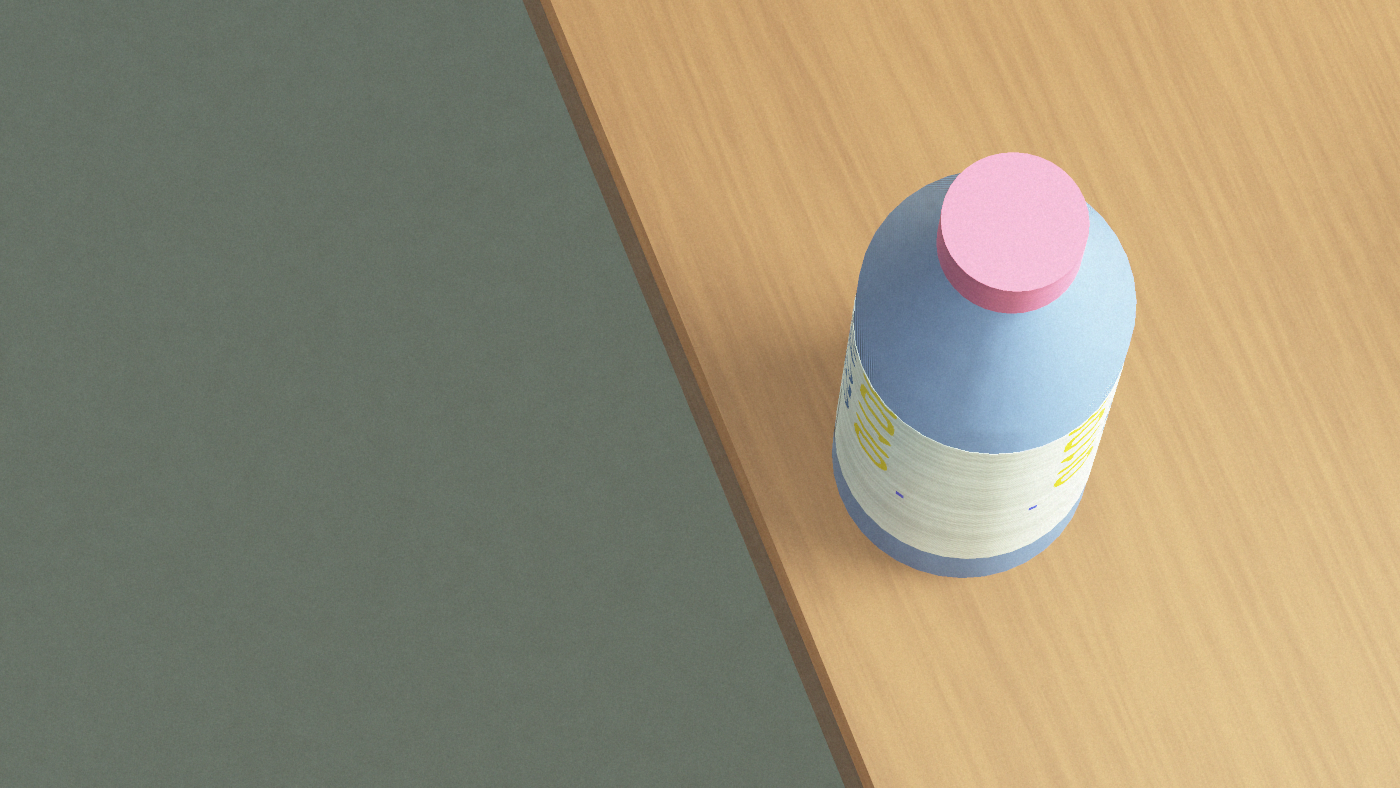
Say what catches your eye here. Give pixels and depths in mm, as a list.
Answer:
- bottle [981,367]: 1089 mm

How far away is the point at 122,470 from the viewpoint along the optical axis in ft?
6.626

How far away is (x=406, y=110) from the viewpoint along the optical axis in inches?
81.53

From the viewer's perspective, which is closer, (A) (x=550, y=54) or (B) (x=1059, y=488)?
(B) (x=1059, y=488)

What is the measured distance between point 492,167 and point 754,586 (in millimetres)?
198

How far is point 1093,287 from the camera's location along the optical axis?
42.94 inches

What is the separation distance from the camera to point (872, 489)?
1.170 metres

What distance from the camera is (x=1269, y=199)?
1.230 metres

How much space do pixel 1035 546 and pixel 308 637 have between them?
2.758ft

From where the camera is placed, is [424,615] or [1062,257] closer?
[1062,257]

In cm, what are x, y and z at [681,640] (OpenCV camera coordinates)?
(-0.7, 9.3, 200.4)

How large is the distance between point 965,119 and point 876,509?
0.355ft

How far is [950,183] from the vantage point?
1.109 metres

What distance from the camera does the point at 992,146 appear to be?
4.045 feet

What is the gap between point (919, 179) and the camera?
1230 mm

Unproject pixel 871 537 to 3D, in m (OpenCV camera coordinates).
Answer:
(0.039, 0.032, 1.198)

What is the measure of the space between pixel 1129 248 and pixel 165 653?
0.838m
